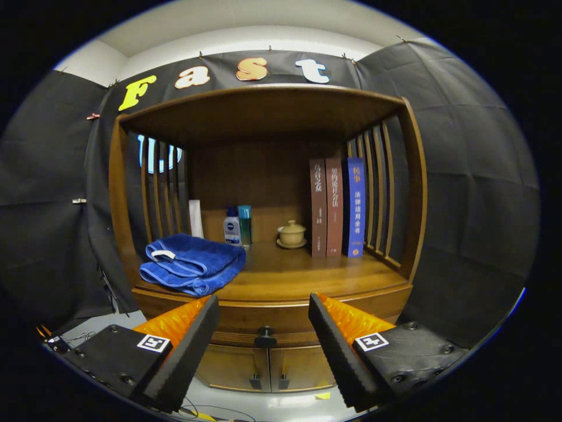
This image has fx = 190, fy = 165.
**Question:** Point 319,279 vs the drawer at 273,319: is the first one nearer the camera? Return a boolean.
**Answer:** False

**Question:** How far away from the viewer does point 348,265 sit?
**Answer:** 38.7 centimetres

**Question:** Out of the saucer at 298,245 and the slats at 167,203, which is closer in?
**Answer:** The slats

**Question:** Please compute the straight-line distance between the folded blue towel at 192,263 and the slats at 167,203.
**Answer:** 23.2 centimetres

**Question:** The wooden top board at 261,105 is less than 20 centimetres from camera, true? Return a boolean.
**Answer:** False

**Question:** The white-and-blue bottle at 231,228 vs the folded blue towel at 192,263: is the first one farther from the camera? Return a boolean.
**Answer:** True

